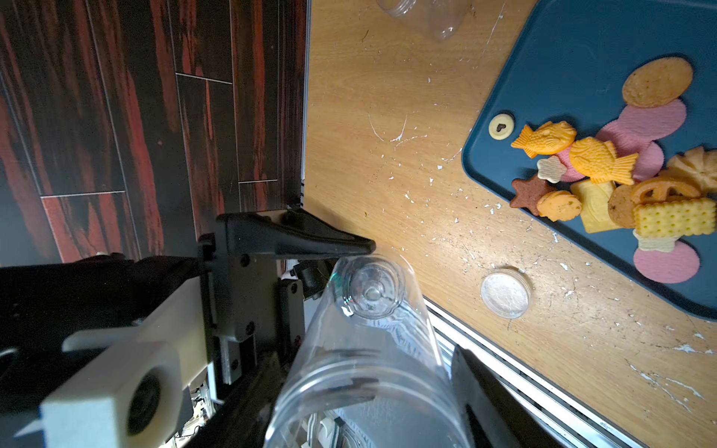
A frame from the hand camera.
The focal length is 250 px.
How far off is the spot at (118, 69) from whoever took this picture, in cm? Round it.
Roughly 47 cm from the viewpoint.

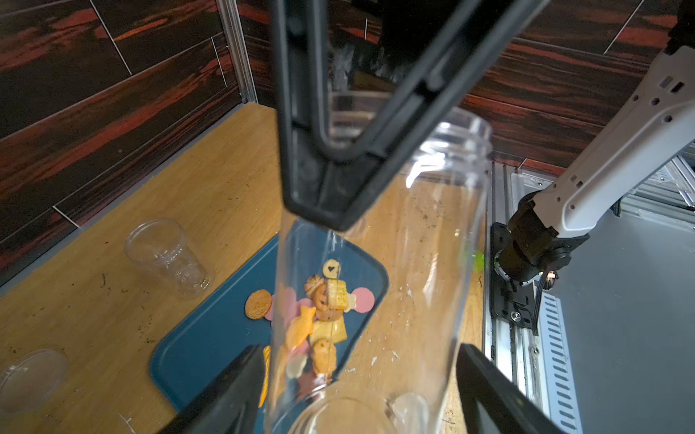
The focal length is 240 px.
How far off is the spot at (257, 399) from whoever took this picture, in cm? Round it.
Roughly 9 cm from the viewpoint.

